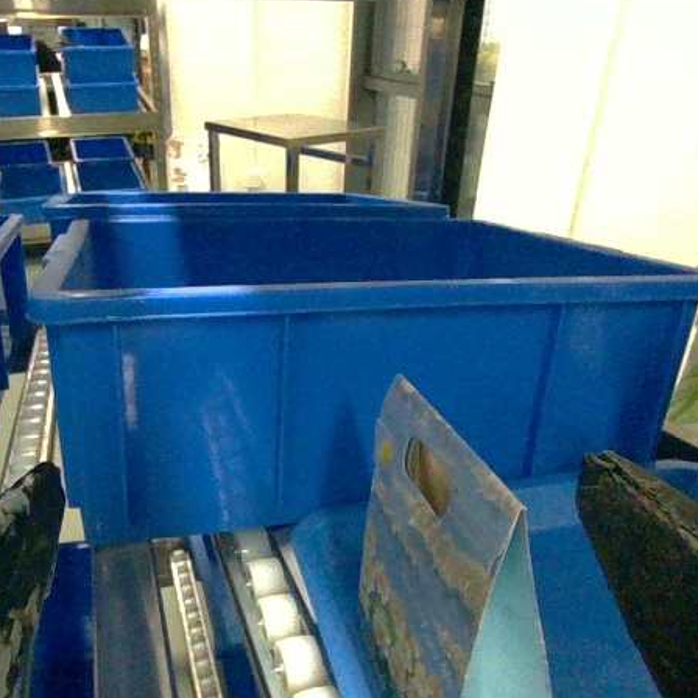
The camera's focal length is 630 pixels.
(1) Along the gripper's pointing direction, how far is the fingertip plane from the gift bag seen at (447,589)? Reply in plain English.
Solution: The gift bag seen at (447,589) is 88 millimetres ahead.
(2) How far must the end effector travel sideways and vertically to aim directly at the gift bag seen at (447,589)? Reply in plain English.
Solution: About 61 millimetres to the right and 144 millimetres down.
